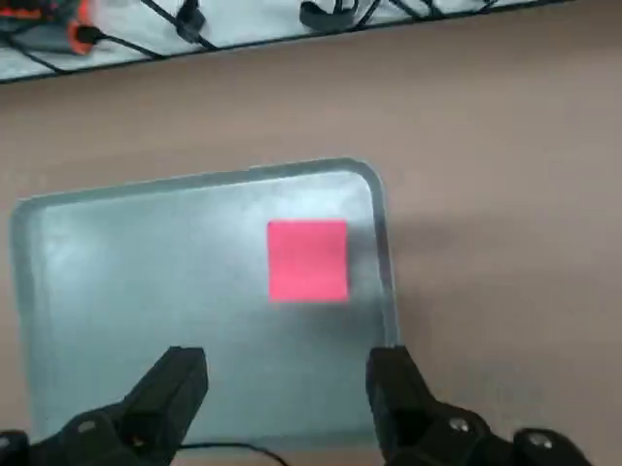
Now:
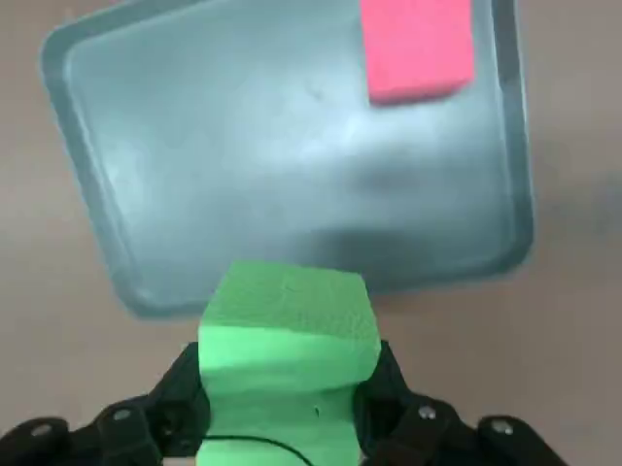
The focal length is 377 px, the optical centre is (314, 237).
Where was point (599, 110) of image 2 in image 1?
[452, 307]
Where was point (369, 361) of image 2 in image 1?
moved
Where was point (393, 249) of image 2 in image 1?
[294, 402]
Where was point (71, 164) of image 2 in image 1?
[20, 303]
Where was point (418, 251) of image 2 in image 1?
[315, 406]
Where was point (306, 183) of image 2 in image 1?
[226, 339]
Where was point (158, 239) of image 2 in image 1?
[90, 374]
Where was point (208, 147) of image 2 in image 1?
[146, 300]
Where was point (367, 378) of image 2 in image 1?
on the gripper
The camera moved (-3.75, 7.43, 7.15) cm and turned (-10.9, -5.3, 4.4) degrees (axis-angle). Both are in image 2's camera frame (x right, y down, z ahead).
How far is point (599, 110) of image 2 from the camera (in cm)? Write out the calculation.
Match in image 1: (452, 307)
Lens distortion: small
With the camera's turn undone = (452, 307) rotated by (10.9, 5.3, -4.4) degrees = (493, 223)
Disparity in y = 223 - 110 = 113 px
Pixels from centre = 223 - 237 = -14 px
Depth = (focal length · move down - pixels from centre · move ahead) / disparity = (377 · 7.43 - (-14) · 7.15) / 113 = (2801.11 - (-100.1)) / 113 = 2901.21 / 113 = 25.7 cm
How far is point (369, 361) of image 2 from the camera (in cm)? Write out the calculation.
Match in image 1: it moved, so can't triangulate
Depth by eye ≈ 11.4 cm
